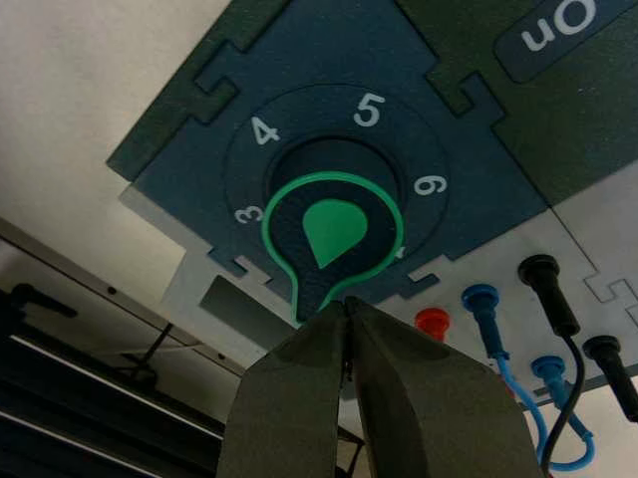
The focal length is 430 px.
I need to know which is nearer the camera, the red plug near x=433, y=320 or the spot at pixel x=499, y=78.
The spot at pixel x=499, y=78.
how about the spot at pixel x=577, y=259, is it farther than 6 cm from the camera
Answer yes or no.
Yes
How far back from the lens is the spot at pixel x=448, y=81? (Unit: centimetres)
Looks like 11.3 cm.
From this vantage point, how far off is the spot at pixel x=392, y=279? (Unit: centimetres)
It's about 16.0 cm away.
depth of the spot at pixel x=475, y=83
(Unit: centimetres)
Close to 11.3 cm.
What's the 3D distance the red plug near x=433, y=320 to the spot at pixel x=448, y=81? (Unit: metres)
Roughly 0.095 m.
